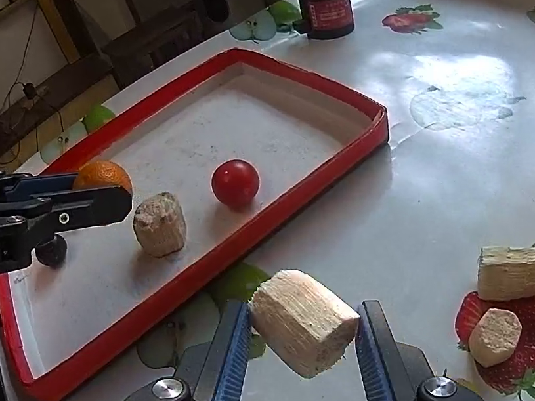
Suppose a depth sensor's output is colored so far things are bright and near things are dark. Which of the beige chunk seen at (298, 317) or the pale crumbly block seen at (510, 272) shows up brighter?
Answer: The pale crumbly block.
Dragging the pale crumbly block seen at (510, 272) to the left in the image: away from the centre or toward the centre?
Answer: Toward the centre.
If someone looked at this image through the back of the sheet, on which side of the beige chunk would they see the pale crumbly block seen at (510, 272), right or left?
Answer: Left.
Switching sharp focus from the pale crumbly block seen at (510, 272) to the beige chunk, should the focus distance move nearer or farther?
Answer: Nearer.
